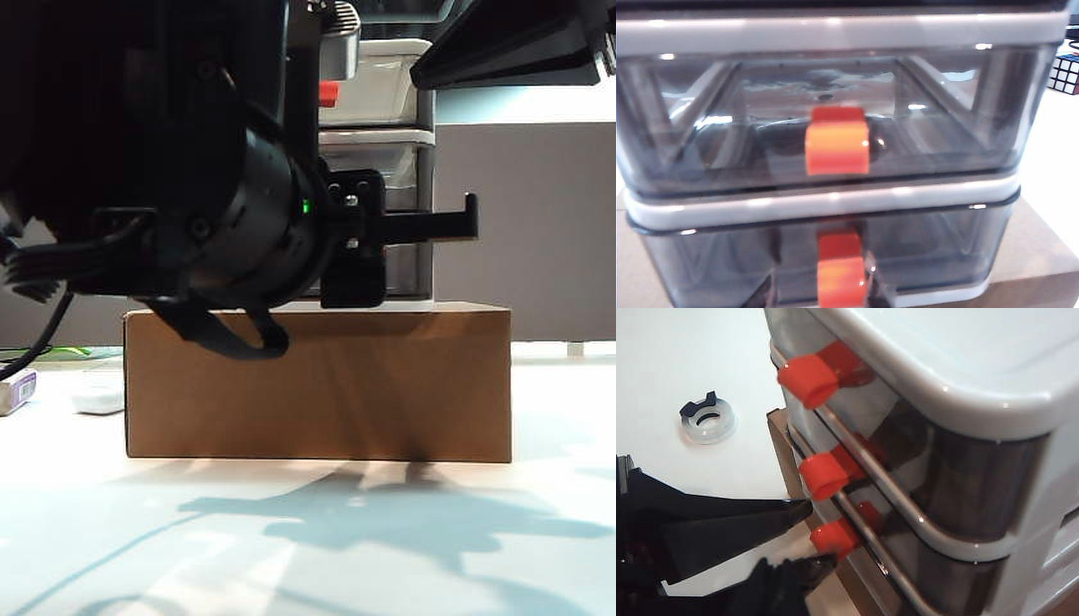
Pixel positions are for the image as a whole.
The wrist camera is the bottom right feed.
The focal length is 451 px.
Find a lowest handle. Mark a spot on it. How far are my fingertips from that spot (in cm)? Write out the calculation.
Where the fingertips would meet: pixel (776, 577), depth ≈ 9.6 cm
Lowest handle: pixel (834, 539), depth ≈ 19.8 cm
Ahead = object depth − fingertip depth = 19.8 − 9.6 = 10.2 cm
Right of the fingertips ≈ 1.6 cm
Down from the fingertips ≈ 2.3 cm
Distance = √(ahead² + right² + down²) = √(10.2² + 1.6² + 2.3²) = 10.6 cm
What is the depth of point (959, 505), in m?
0.109
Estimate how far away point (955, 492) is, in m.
0.107
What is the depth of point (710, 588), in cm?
32.1
